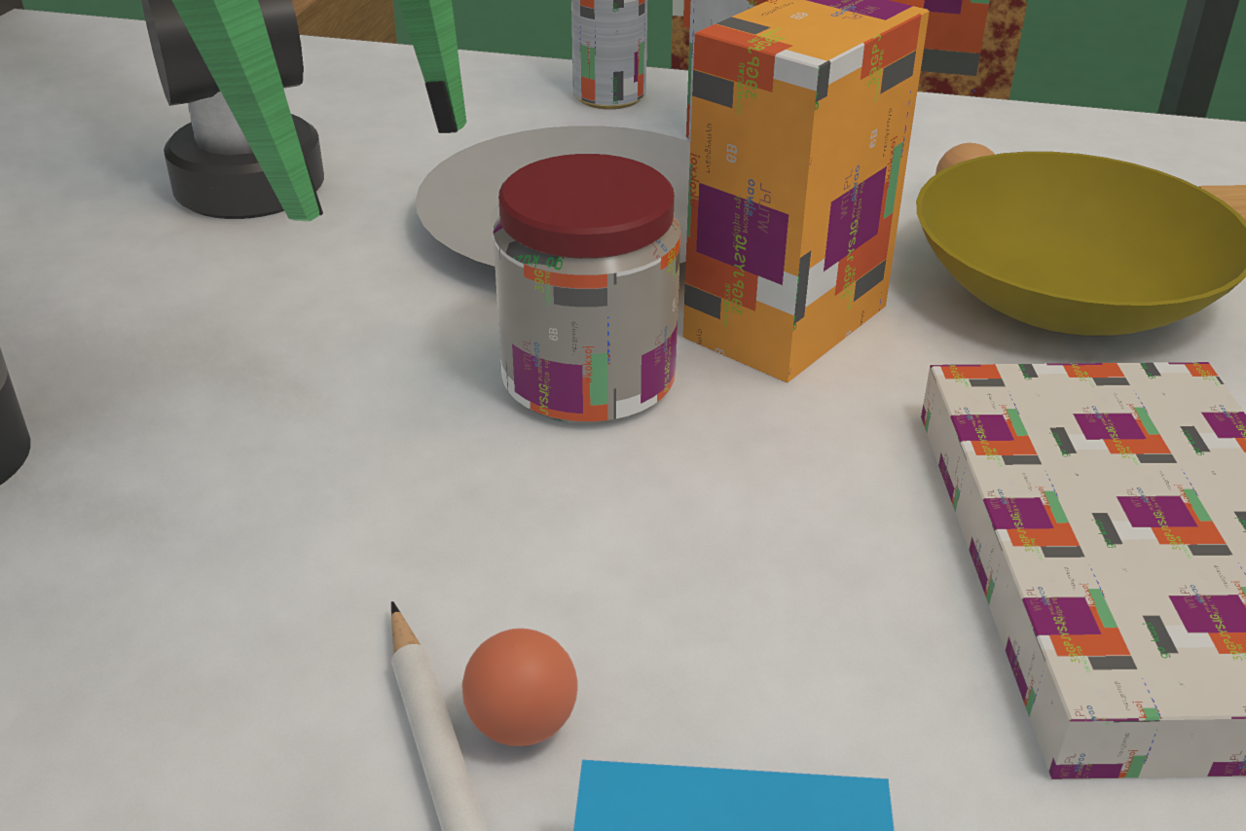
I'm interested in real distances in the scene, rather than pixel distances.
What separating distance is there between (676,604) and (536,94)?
1.755ft

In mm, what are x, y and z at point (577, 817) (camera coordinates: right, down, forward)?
(-14, 121, 385)

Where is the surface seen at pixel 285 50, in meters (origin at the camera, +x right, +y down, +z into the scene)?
(-0.195, -0.211, 0.741)

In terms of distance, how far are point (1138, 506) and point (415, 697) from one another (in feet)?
0.966

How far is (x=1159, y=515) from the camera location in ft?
1.677

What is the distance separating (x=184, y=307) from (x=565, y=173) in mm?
242

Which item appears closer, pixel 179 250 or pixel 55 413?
pixel 55 413

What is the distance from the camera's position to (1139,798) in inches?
17.29

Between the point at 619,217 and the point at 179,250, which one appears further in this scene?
the point at 179,250

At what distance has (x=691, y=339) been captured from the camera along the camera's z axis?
0.669 metres

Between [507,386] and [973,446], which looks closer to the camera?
[973,446]

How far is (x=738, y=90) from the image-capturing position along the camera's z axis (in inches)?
22.69

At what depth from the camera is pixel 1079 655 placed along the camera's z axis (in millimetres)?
450

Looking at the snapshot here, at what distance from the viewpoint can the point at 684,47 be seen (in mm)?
1846

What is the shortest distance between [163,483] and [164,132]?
1.302 ft

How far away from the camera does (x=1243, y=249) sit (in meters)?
0.671

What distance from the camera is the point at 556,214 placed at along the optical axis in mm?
560

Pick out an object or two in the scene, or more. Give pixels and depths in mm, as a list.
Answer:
- box (797, 175): 577 mm
